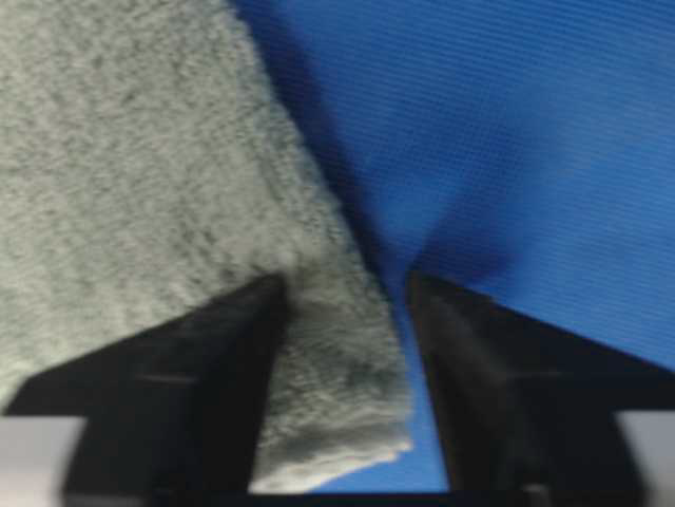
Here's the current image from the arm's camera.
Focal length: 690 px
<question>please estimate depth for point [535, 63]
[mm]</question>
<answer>148</answer>
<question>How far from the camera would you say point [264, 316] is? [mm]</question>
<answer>138</answer>
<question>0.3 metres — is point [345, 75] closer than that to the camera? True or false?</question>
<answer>True.</answer>
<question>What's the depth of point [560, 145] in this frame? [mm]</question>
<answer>151</answer>
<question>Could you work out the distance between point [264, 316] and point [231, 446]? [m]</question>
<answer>0.028</answer>
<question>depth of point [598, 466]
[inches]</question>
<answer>3.0</answer>
